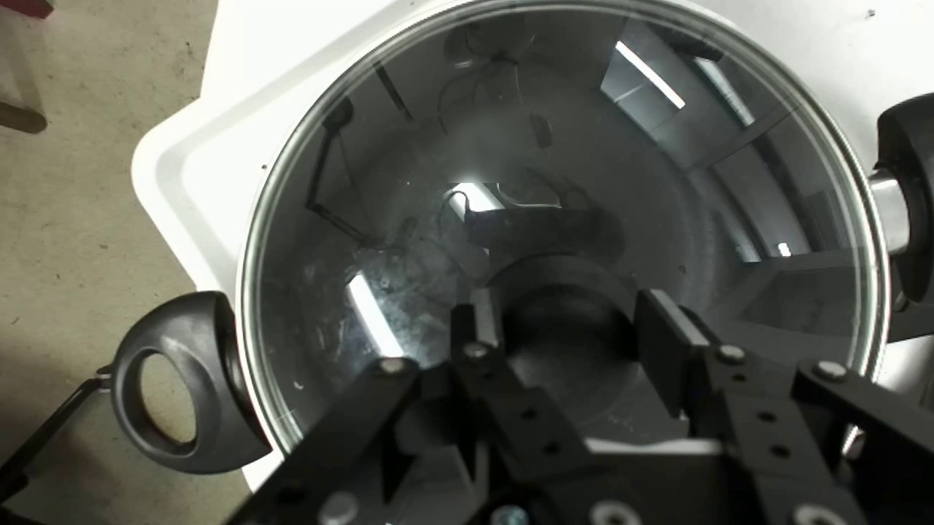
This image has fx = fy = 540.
How wide should I open the fingers to get around the black loop handle?
A. 11.2 centimetres
B. 44.1 centimetres
C. 5.7 centimetres
D. 22.2 centimetres
Answer: C. 5.7 centimetres
Which is nearer in depth, the black loop handle or the dark knob?
A. the black loop handle
B. the dark knob
Answer: B. the dark knob
Please tell me how long the black loop handle is.
A. 4.2 centimetres
B. 8.7 centimetres
Answer: B. 8.7 centimetres
